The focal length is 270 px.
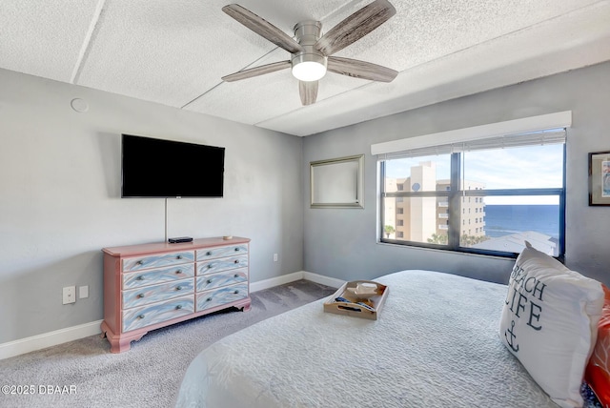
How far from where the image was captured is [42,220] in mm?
2359

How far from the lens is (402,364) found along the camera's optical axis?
1.04 m

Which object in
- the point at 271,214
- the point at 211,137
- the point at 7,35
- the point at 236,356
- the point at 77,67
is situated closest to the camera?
the point at 236,356

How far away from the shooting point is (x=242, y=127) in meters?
3.71

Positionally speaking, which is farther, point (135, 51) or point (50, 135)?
point (50, 135)

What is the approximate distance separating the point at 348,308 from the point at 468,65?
6.92 feet

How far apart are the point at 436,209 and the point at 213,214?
270 cm

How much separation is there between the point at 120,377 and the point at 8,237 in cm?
152

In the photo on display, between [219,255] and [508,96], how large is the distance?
3.26 metres

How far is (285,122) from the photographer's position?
366 centimetres

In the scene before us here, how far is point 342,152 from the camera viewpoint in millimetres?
3887

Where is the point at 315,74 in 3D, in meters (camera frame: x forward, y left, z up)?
(1.73, -0.07, 0.83)

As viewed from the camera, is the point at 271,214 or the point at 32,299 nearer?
the point at 32,299

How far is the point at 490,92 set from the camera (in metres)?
2.57

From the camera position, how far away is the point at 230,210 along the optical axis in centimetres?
362

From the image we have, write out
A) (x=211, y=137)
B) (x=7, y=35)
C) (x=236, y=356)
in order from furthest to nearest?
(x=211, y=137), (x=7, y=35), (x=236, y=356)

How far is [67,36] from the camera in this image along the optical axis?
1.78m

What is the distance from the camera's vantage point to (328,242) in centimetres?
406

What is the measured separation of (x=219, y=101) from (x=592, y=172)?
11.1 ft

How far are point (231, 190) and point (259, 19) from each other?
8.27ft

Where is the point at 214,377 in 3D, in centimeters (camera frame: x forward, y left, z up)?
(104, 35, -67)

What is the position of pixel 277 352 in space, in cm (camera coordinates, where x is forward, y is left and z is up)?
(111, 11, -62)
